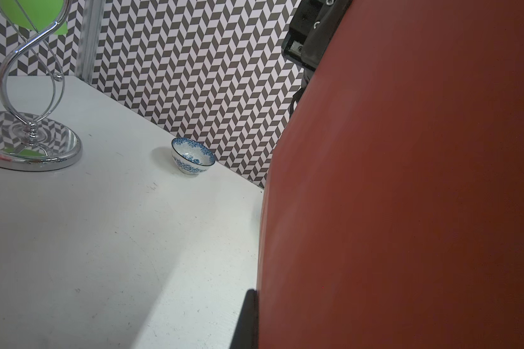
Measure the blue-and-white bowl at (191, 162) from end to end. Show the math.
Actual size: about 12.1 cm
Endpoints: (173, 139), (205, 170)
Apparent size = sqrt((205 - 173)^2 + (170 - 139)^2) = 45 px
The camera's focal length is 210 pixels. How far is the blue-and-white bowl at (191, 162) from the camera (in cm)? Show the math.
Depth = focal length * actual size / apparent size = 210 * 12.1 / 45 = 56.5 cm
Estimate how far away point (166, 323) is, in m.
0.281
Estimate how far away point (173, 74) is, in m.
0.697
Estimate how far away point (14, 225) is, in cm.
27.9
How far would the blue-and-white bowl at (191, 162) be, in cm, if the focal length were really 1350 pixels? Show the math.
Depth = focal length * actual size / apparent size = 1350 * 12.1 / 45 = 363.0 cm
